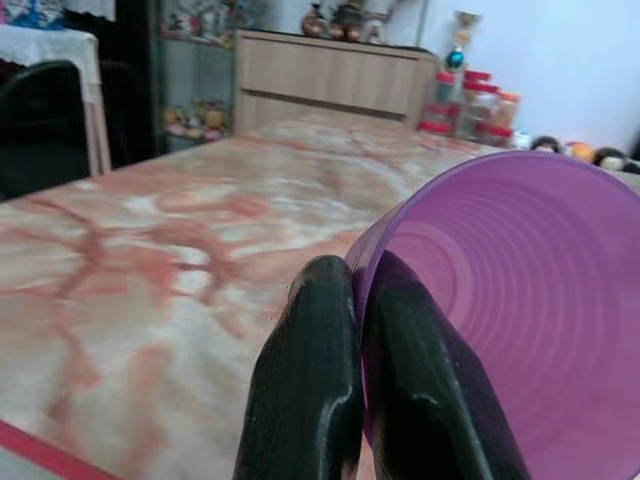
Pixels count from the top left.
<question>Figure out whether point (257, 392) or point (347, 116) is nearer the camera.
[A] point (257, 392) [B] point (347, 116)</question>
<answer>[A]</answer>
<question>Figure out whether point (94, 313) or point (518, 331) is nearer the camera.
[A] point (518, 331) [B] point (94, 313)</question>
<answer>[A]</answer>
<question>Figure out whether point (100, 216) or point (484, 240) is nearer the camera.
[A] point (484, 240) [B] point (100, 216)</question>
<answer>[A]</answer>
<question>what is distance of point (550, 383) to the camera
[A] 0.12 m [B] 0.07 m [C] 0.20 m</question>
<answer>[A]</answer>
